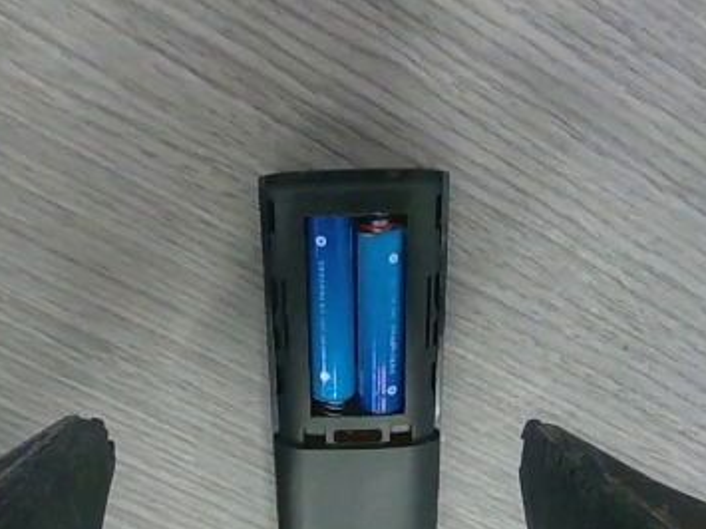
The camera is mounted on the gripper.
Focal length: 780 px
Q1. How far into the scene is the surface at column 98, row 341, counting from the camera?
A1. 18 centimeters

Q2. From where this photo was taken, how far away is the surface at column 277, row 191?
A2. 16 centimeters

Q3. What's the camera's distance to the surface at column 142, row 221?
A3. 18 centimeters

Q4. Quick one: depth of the surface at column 239, row 315?
A4. 18 centimeters

Q5. Does the surface at column 62, row 388 fall at a range of less than 40 centimeters from the camera?
A5. Yes

Q6. depth from camera for the surface at column 380, row 122
A6. 17 centimeters

Q7. Compute the depth of the surface at column 72, row 179 in camera coordinates.
A7. 17 centimeters

